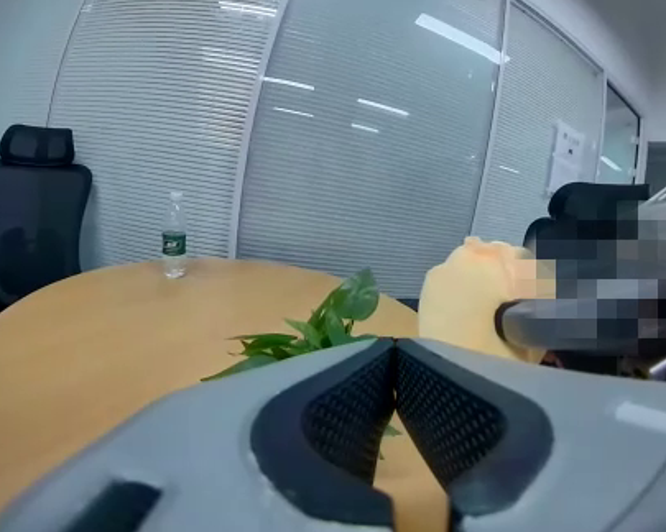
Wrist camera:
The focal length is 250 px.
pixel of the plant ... [314, 330]
